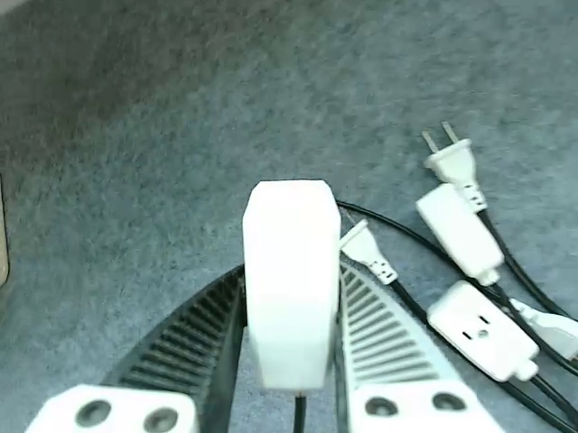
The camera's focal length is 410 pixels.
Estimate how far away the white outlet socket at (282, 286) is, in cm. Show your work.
Physical size ~ 2.5 cm
Edge pixels: (246, 286), (338, 286)
Apparent size = 338 - 246 = 92 px
Depth = focal length * physical size / apparent size = 410 * 2.5 / 92 = 11.1 cm
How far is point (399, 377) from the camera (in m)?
0.084
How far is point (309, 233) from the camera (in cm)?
10.6
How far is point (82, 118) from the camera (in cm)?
30.6
